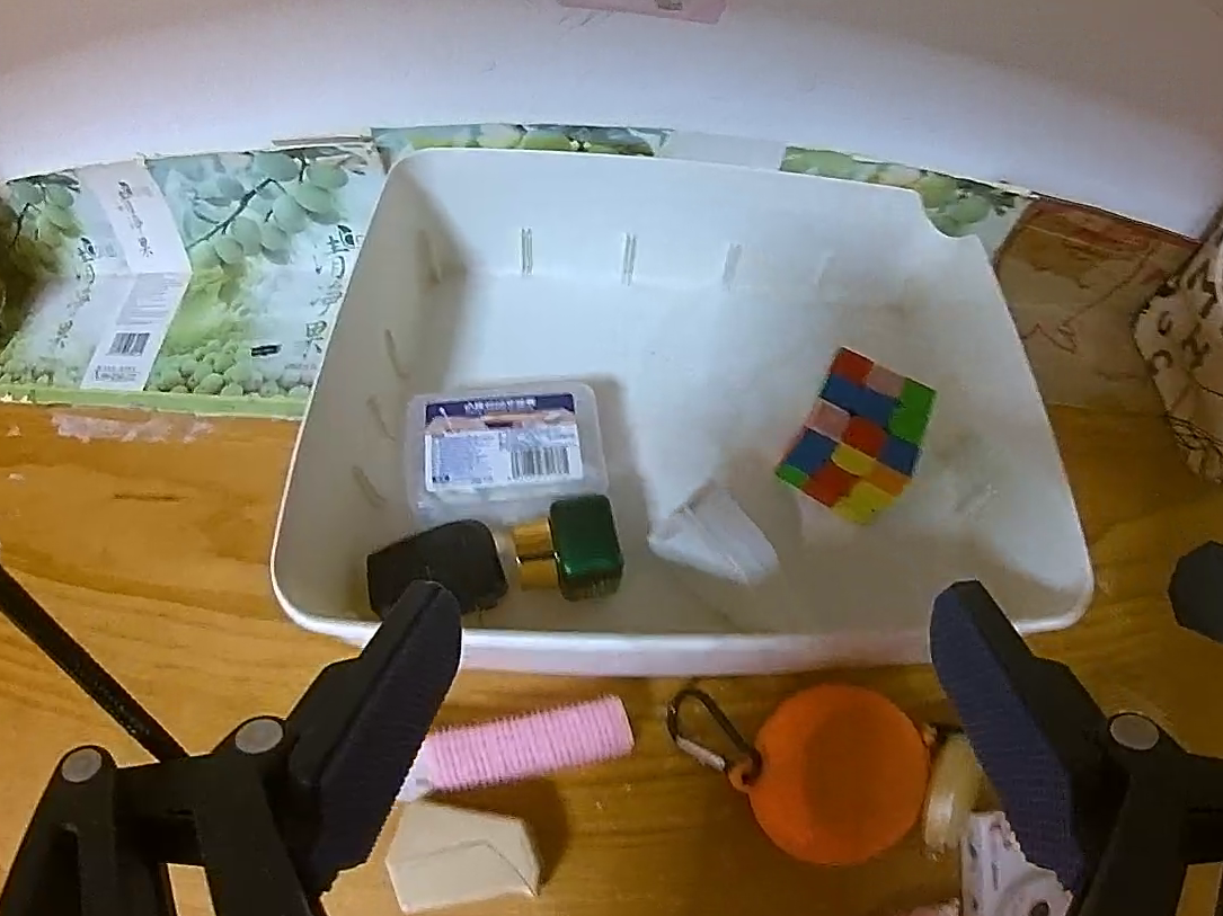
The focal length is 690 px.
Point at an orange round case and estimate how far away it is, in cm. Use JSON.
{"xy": [834, 775], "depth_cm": 22.4}
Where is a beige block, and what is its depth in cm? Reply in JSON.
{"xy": [462, 860], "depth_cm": 20.4}
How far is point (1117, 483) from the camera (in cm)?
37.6
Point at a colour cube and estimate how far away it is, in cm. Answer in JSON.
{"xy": [857, 437], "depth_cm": 29.7}
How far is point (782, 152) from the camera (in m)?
0.334
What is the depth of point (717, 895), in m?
0.230
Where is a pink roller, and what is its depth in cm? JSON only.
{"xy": [530, 741], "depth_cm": 23.7}
